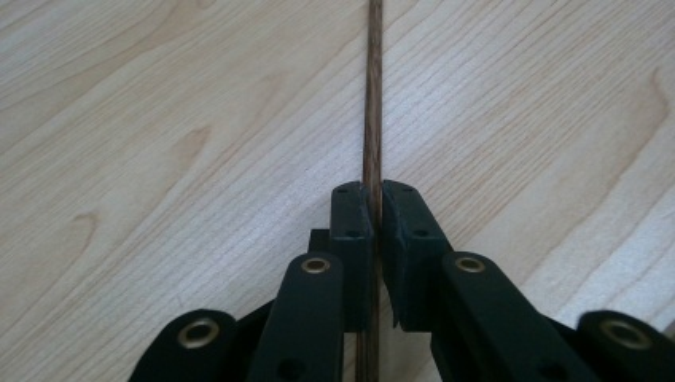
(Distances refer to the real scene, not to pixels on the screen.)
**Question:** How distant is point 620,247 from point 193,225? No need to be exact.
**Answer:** 14 cm

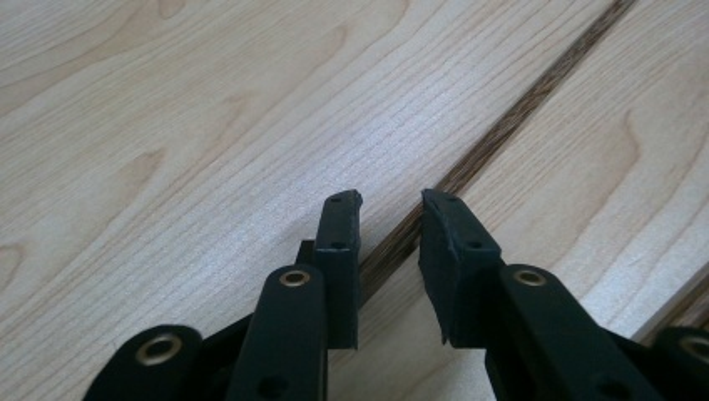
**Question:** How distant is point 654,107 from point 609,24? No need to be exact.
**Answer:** 4 cm

